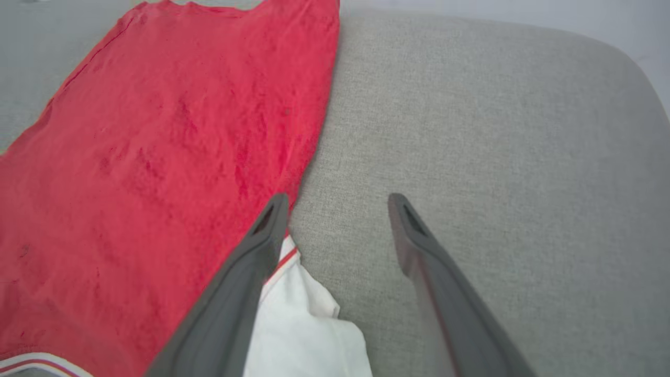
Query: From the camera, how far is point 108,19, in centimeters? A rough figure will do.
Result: 35
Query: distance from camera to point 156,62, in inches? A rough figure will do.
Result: 12
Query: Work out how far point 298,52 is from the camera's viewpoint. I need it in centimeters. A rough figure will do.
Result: 28
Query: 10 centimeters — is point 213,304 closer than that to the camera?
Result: Yes
